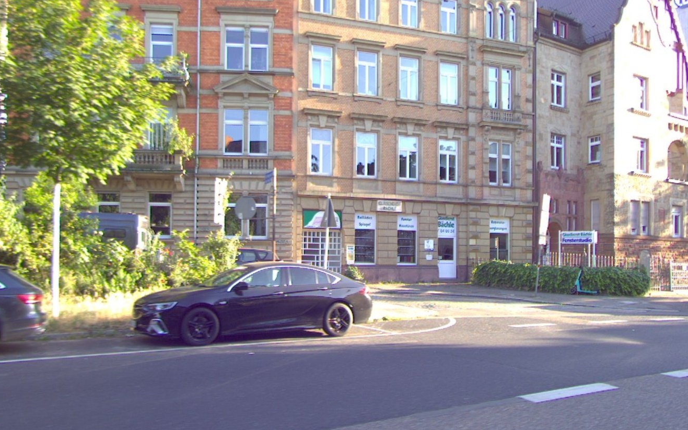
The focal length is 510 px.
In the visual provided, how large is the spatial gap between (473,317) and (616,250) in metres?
20.1

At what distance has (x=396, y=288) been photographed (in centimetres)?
2226

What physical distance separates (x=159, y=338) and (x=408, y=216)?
18.9 metres

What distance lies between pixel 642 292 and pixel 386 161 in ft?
41.9

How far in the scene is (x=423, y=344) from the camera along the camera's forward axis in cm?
895

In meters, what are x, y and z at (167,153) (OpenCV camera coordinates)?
(-7.94, -2.62, 22.92)

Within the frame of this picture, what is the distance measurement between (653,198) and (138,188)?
2945 cm

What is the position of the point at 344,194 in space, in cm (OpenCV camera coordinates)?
(-3, -94, 2527)

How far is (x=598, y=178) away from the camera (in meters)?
30.4

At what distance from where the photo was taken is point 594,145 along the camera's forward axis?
35971 mm

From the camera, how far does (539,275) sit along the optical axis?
2345 centimetres

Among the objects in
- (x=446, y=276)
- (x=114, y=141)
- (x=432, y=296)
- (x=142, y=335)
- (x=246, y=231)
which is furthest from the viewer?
(x=446, y=276)

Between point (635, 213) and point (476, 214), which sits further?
point (635, 213)

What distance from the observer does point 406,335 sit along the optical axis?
395 inches

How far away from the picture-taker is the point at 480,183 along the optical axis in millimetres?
27868

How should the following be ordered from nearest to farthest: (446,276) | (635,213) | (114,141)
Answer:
(114,141) → (446,276) → (635,213)

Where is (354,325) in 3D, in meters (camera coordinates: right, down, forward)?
(0.24, 2.39, 11.44)

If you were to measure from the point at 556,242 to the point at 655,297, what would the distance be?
185 inches

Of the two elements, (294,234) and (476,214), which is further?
(476,214)

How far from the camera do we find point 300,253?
28.8 m

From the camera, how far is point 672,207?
33.7 m

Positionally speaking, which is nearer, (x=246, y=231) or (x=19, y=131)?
(x=19, y=131)

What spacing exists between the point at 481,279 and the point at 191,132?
1551 centimetres
